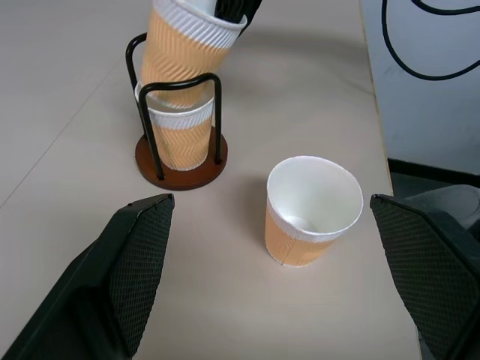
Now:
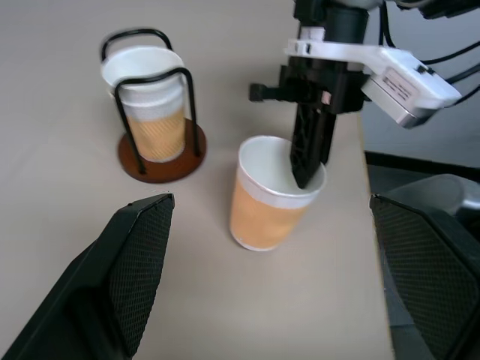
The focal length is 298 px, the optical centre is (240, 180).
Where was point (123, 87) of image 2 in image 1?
[150, 93]
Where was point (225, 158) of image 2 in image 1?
[248, 167]
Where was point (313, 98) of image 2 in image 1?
moved
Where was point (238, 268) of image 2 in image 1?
[264, 282]
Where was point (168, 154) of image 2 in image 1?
[189, 163]
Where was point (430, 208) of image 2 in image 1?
on the gripper
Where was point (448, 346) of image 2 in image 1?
on the gripper
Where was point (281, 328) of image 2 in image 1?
[309, 345]
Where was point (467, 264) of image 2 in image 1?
on the gripper
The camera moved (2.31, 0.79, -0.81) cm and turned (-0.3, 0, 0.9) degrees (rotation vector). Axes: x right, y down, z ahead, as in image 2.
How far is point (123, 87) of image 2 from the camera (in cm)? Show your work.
In image 1: (150, 93)
Lens distortion: small
Corrected for the turn = (150, 93) rotated by (0.3, 0, -0.9) degrees = (148, 93)
Parallax in x = 148 - 123 = 25 px
Pixels from centre = 148 - 240 = -92 px
Depth = (focal length · move right - pixels from centre · move ahead) / parallax = (298 · 2.31 - (-92) · (-0.81)) / 25 = (688.38 - 74.52) / 25 = 613.86 / 25 = 24.6 cm
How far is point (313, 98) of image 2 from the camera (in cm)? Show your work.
In image 1: it moved, so can't triangulate
Estimated depth ≈ 21.9 cm
